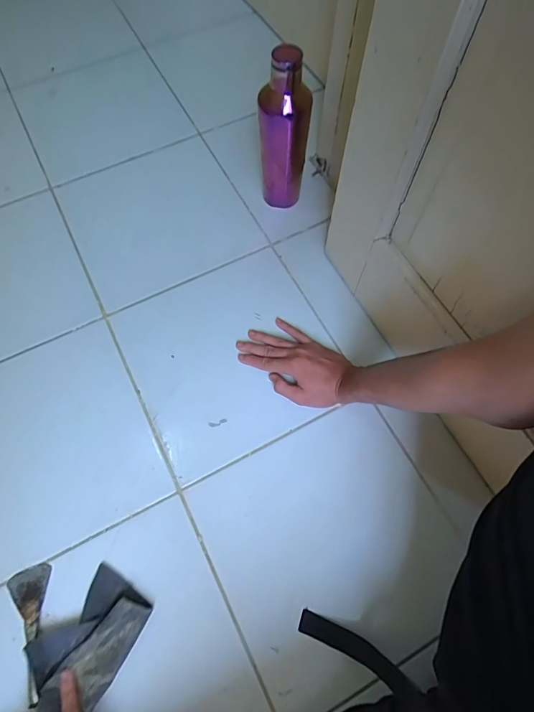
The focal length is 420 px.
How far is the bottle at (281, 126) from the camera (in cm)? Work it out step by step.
Edges: (284, 43), (284, 208)
Physical size ≈ 26.3 cm
Size in the image = 208 - 43 = 165 px
Distance = focal length · physical size / size in the image = 420 · 26.3 / 165 = 66.9 cm
